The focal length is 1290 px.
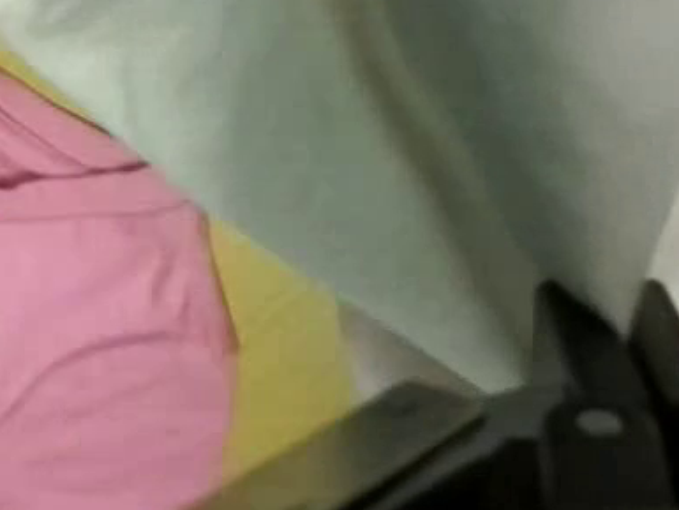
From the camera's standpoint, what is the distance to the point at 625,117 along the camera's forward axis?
0.157 metres

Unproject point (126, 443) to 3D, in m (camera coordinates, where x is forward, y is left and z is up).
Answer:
(0.410, 0.067, -0.059)

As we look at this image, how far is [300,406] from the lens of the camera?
0.403 meters

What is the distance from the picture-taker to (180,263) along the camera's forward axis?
0.378 metres

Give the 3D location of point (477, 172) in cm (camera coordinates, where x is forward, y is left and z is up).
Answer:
(17.1, -1.8, 1.1)

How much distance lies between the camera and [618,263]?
154 mm

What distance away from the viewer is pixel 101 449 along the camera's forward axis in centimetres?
41.1

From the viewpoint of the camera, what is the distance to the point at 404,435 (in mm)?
122

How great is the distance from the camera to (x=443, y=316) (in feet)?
0.566

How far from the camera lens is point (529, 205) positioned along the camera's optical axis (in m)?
0.163

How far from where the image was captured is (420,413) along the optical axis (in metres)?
0.127
